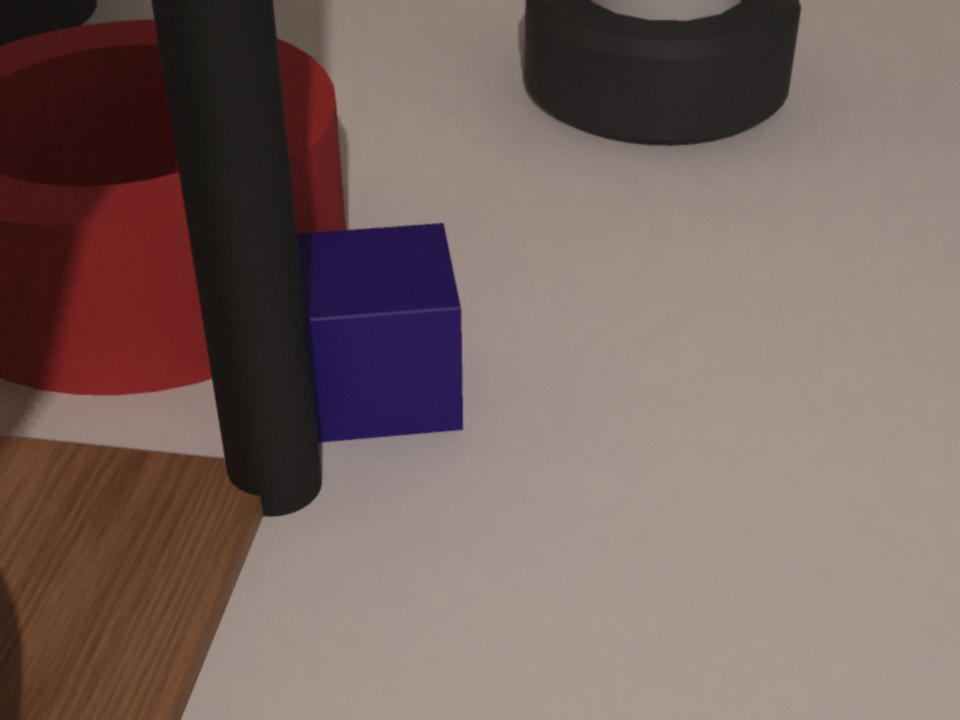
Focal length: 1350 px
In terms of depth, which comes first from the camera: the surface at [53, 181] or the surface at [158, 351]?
The surface at [158, 351].
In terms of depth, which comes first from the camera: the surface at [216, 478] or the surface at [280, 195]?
The surface at [280, 195].
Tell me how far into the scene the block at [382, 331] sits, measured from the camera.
0.294 m.
